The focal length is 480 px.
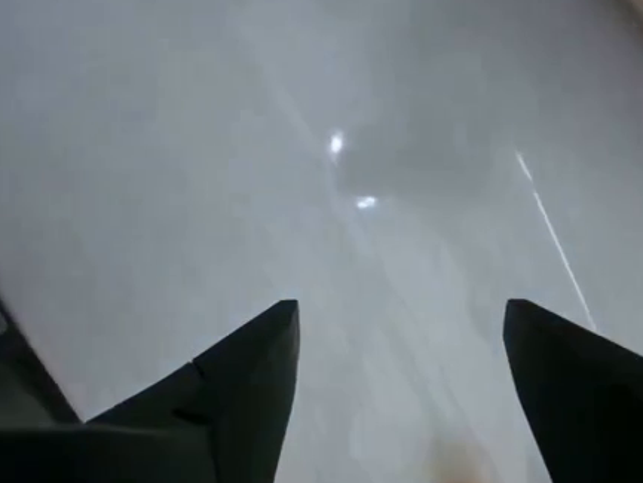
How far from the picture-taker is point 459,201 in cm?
31.3

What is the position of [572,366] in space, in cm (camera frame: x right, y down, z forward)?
(4.1, 2.0, 7.5)

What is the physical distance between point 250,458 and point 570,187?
0.948 feet

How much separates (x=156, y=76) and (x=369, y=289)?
0.660ft

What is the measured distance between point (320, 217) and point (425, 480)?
215 mm

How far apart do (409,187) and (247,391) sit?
26.1 centimetres

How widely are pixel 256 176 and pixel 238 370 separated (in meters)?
0.27

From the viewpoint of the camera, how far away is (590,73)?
11.11 inches

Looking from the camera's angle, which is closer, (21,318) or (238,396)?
(238,396)

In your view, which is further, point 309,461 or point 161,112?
point 309,461

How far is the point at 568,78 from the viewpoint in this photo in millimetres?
285

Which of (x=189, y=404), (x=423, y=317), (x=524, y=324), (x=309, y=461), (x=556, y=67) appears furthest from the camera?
(x=309, y=461)

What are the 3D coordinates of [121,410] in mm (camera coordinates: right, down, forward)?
(-25, 22, 64)

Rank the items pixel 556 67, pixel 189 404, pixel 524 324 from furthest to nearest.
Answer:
pixel 556 67, pixel 524 324, pixel 189 404

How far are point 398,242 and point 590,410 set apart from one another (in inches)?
10.12

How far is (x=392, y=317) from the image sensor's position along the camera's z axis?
338 millimetres

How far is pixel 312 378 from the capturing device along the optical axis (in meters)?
0.36

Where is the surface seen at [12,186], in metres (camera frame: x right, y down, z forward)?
(-0.221, -0.039, 0.368)

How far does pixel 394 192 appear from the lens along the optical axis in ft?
1.05

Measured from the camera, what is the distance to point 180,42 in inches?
12.78

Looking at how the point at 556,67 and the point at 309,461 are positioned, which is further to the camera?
the point at 309,461

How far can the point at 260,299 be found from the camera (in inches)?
13.89

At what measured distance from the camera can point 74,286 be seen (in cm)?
37.7
